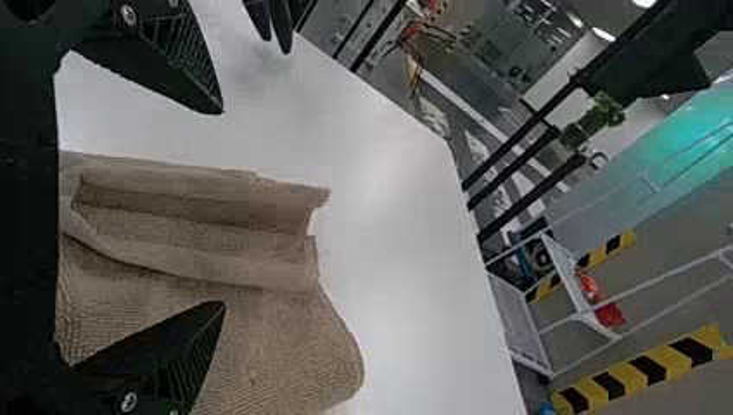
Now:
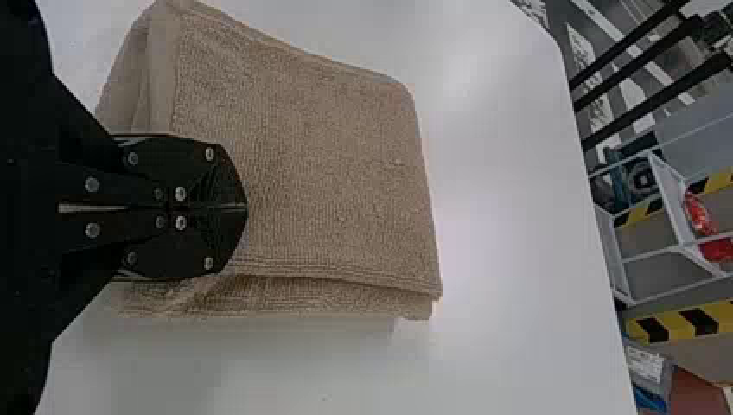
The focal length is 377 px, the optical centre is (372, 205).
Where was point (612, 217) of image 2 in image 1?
[523, 293]
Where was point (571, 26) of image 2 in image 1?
[468, 132]
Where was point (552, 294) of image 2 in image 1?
[457, 351]
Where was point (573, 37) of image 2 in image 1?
[470, 140]
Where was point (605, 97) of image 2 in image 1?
[502, 188]
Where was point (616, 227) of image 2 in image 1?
[528, 302]
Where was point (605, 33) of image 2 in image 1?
[494, 137]
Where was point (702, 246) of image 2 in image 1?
[596, 312]
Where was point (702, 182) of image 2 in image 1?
[586, 257]
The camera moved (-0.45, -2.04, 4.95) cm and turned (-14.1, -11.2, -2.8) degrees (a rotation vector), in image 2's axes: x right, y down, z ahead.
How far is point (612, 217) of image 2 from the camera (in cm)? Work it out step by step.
Match in image 1: (523, 293)
Lens distortion: small
Corrected for the turn = (523, 293) rotated by (14.1, 11.2, 2.8) degrees = (608, 212)
Parallax in y = 212 − 217 = -5 px, too small to triangulate
Depth ≈ 219.5 cm
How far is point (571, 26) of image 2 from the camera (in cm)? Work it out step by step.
Match in image 1: (468, 132)
Lens distortion: small
Corrected for the turn = (468, 132) rotated by (14.1, 11.2, 2.8) degrees = (571, 26)
Parallax in x = 571 − 571 = 0 px, too small to triangulate
Depth ≈ 415.0 cm
